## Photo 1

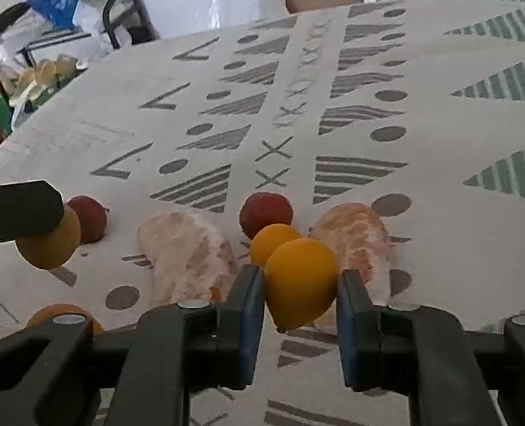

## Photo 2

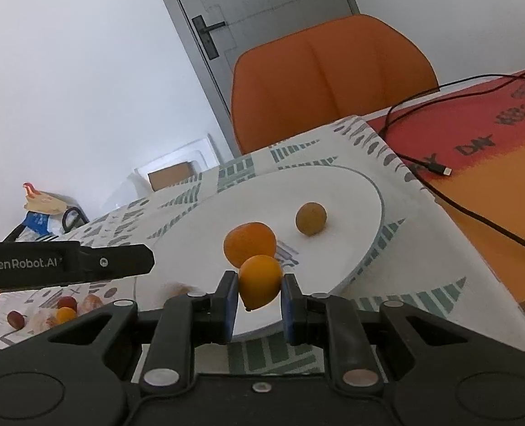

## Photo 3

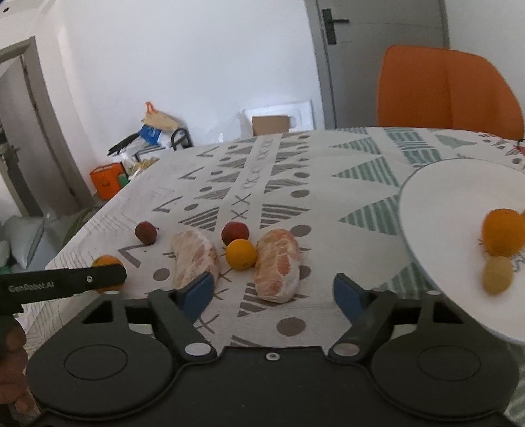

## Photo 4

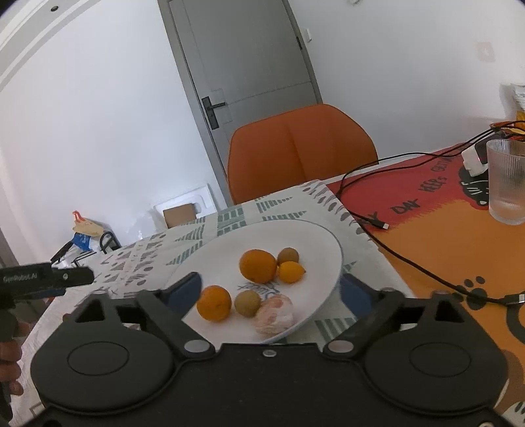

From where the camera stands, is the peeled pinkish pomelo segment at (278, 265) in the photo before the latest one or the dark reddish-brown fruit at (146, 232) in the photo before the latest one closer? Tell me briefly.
The closer one is the peeled pinkish pomelo segment.
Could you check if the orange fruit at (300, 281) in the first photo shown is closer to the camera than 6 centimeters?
No.
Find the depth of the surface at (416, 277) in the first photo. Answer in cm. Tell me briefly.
Around 22.8 centimeters.
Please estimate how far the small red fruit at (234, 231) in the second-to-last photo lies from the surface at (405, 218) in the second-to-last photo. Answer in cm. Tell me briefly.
My estimate is 14.0 centimeters.
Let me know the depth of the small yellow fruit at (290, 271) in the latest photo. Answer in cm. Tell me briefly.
That's 25.8 centimeters.
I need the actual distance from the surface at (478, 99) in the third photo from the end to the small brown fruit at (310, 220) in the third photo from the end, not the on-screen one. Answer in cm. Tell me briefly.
Roughly 35.2 centimeters.
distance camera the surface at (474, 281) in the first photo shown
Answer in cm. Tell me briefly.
Looks like 21.7 centimeters.
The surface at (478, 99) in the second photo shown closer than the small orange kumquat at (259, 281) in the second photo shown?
No.
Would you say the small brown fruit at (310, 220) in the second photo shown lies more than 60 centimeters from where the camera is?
No.
